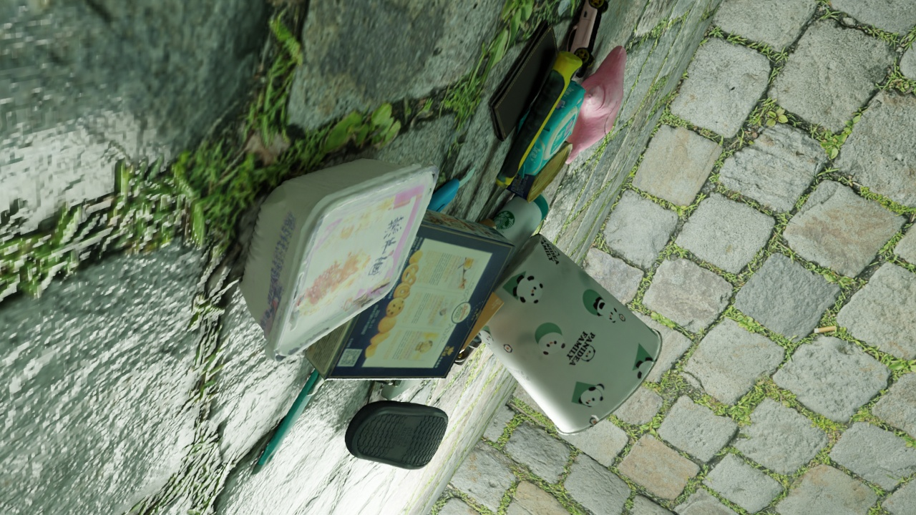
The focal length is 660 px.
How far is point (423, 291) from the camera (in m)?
0.659
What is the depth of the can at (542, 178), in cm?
100.8
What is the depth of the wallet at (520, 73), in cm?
78.2
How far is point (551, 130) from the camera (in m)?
0.901
